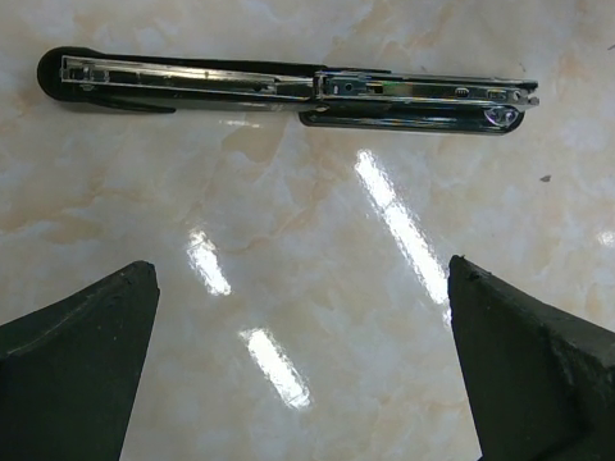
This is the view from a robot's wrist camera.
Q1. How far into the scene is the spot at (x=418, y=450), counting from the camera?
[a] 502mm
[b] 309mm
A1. b

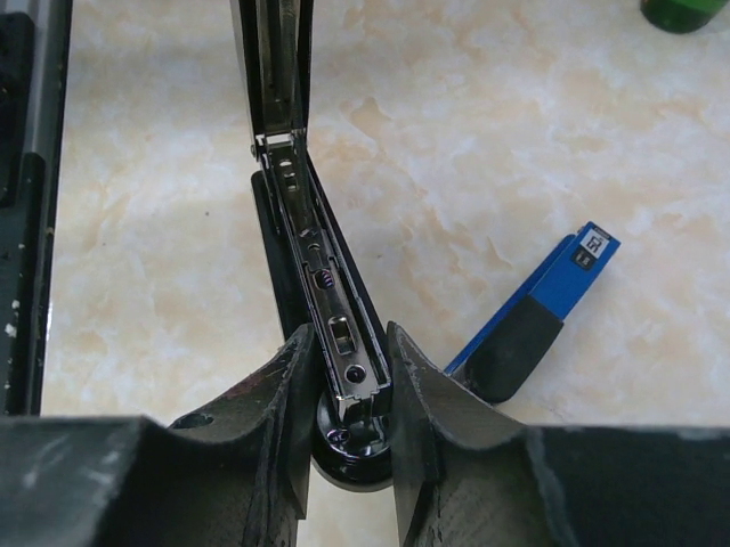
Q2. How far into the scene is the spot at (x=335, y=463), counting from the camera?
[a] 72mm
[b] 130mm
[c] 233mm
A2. b

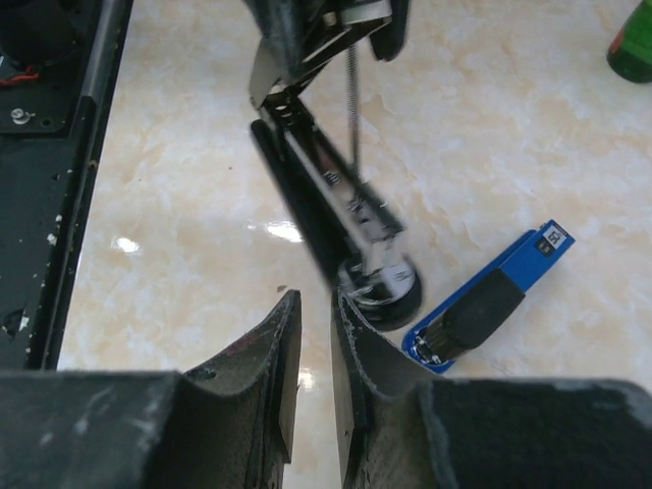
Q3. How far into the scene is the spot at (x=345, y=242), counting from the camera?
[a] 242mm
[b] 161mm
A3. b

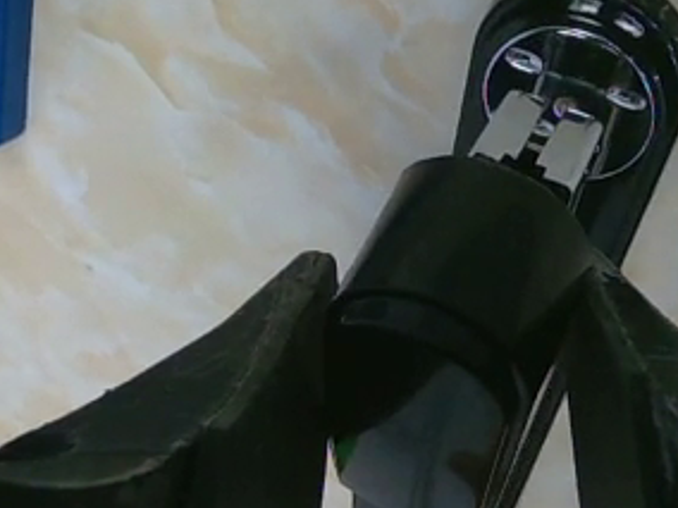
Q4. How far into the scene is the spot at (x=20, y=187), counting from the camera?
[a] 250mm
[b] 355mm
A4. a

